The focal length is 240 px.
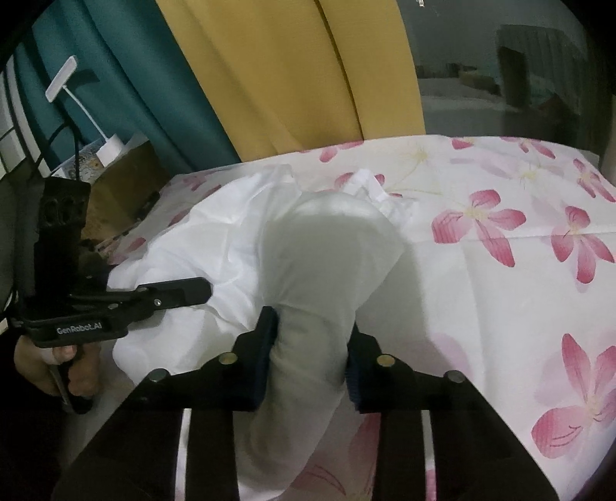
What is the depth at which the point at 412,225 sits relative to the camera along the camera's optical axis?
0.614 ft

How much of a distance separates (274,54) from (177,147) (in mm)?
273

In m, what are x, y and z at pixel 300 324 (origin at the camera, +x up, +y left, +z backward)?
(-0.029, 0.003, -0.097)

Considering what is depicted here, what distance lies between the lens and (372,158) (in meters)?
0.29

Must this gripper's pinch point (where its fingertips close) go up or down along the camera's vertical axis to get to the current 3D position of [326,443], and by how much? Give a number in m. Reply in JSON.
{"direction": "down", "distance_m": 0.066}

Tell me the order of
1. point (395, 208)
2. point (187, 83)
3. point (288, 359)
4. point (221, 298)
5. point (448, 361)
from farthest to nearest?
point (187, 83)
point (395, 208)
point (221, 298)
point (448, 361)
point (288, 359)

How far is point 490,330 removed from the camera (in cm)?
10.8

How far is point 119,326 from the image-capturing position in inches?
4.68

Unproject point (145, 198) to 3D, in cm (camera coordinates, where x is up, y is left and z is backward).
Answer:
(12.2, 35.3, -42.4)

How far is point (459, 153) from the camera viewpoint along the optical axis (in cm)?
23.7

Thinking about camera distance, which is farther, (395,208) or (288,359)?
(395,208)

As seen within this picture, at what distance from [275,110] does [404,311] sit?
1.041ft

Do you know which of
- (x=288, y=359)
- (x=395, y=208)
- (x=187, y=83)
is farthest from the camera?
(x=187, y=83)

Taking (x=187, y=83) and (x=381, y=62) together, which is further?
(x=187, y=83)

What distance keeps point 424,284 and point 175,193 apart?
458mm

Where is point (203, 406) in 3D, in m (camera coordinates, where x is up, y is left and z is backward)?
(-0.044, 0.030, -0.054)

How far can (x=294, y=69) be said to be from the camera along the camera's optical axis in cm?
26.2

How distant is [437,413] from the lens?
0.05m

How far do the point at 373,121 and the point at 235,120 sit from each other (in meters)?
0.21

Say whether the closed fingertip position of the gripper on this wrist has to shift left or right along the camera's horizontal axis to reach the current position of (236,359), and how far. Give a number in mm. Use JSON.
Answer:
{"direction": "left", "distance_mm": 26}

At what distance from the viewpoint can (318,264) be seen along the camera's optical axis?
114 mm

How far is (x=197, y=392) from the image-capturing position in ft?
0.20

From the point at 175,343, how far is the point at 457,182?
29.5cm

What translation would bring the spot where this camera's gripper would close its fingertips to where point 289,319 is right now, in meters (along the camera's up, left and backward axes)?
(0.008, 0.009, 0.029)

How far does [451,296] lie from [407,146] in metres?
0.23

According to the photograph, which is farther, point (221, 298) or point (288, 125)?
point (288, 125)

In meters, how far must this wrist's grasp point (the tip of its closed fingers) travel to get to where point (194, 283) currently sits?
0.08
